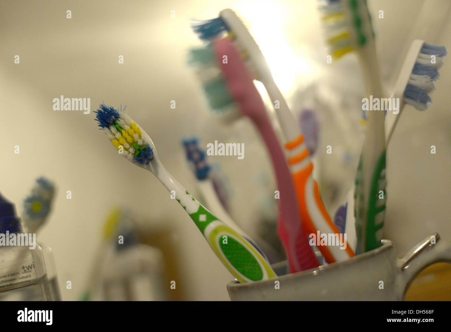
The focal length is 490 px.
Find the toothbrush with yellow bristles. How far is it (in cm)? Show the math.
Location: (198, 213)
Edge pixels: (99, 106), (261, 279)
Size in the image = √((261 - 99)² + (279 - 106)²) = 237 px
True size ≈ 10.5 cm
Depth = focal length · true size / size in the image = 490 · 10.5 / 237 = 21.7 cm
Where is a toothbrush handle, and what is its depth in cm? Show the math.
Location: (276, 154)
Edge pixels: (225, 38), (308, 267)
Size in the image = √((308 - 225)² + (267 - 38)²) = 244 px
True size ≈ 10.7 cm
Depth = focal length · true size / size in the image = 490 · 10.7 / 244 = 21.5 cm
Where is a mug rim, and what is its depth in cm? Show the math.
Location: (318, 269)
Edge pixels: (228, 287), (393, 246)
Size in the image = √((393 - 228)² + (287 - 246)²) = 170 px
True size ≈ 6.9 cm
Depth = focal length · true size / size in the image = 490 · 6.9 / 170 = 19.9 cm
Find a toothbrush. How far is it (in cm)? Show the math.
Location: (288, 130)
Edge pixels: (223, 10), (342, 260)
Size in the image = √((342 - 223)² + (260 - 10)²) = 277 px
True size ≈ 11.9 cm
Depth = focal length · true size / size in the image = 490 · 11.9 / 277 = 21.1 cm
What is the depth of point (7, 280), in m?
0.265
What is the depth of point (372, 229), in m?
0.209
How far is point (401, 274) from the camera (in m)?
0.208
